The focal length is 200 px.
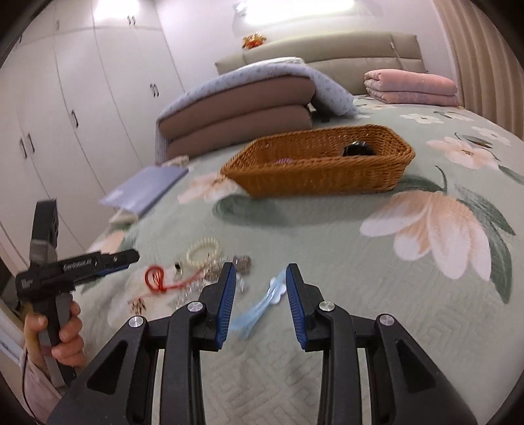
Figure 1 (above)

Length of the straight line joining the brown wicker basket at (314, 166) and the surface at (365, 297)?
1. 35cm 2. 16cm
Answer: 2.
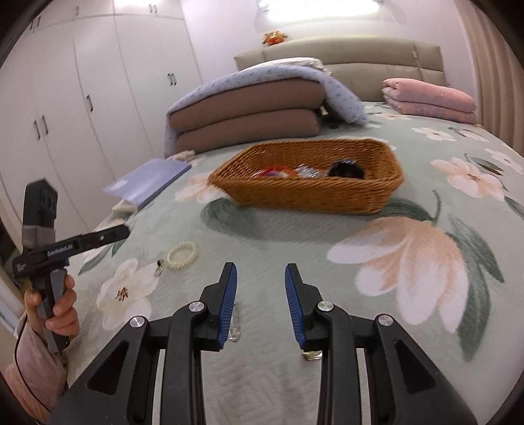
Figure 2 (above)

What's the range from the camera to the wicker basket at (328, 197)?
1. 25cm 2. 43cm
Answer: 1.
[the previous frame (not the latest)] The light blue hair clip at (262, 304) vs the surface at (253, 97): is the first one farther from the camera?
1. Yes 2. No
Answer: 2.
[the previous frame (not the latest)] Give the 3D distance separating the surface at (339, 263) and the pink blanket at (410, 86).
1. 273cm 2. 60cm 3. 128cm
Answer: 3.
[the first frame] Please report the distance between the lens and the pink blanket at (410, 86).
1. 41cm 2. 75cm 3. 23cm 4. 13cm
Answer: 2.
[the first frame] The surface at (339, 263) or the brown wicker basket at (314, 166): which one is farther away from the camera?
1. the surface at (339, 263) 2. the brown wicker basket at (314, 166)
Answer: 2.
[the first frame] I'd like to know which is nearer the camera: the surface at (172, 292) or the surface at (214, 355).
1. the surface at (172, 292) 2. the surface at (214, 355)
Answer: 2.
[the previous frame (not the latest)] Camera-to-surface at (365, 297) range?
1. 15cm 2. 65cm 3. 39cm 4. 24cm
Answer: 1.
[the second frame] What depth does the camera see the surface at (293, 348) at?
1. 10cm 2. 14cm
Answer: 2.
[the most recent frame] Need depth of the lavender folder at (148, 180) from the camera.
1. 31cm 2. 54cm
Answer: 2.
